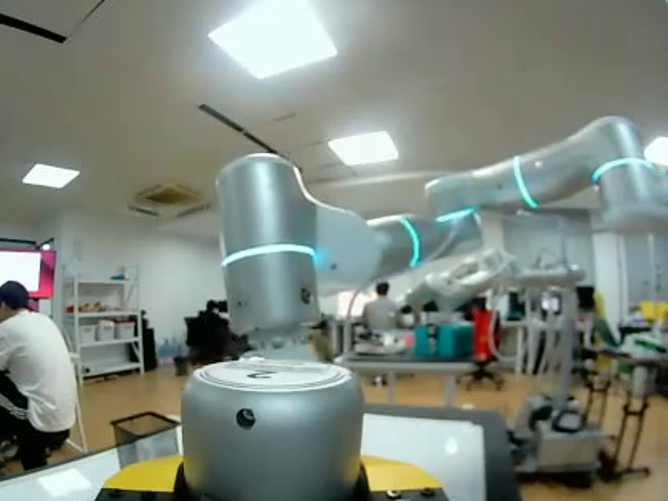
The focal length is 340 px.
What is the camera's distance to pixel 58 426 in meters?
1.009

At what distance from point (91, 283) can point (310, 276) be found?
5.069m

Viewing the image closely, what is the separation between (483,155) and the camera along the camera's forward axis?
351.1cm

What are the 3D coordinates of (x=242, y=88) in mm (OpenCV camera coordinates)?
(-637, -1271, 2321)

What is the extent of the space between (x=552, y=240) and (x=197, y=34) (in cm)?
489.1

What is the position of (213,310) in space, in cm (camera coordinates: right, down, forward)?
(-217.8, 105.9, 578.8)

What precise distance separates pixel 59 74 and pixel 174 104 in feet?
3.248

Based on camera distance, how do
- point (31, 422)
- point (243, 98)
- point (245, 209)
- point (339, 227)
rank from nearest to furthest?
point (245, 209) < point (339, 227) < point (31, 422) < point (243, 98)

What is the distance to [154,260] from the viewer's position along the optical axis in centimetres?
515.2

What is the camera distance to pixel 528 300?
4070 millimetres

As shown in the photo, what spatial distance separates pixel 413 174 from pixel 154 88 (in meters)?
3.030

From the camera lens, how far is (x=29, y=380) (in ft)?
3.202

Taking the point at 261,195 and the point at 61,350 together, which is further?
the point at 61,350

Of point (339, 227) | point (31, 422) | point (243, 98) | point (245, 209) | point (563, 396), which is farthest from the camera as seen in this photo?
point (243, 98)

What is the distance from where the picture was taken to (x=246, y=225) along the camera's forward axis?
1.086ft

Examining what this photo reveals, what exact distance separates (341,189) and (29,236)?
5.016 m

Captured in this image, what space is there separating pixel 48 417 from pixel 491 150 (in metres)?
4.295

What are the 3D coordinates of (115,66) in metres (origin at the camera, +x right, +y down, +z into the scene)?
(-1.375, -1.363, 1.717)

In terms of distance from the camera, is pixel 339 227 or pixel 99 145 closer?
pixel 339 227

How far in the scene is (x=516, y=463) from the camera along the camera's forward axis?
152.4 cm

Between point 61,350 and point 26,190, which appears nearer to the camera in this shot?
point 61,350

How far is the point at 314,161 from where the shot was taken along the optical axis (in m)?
3.799

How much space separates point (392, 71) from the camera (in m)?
2.215
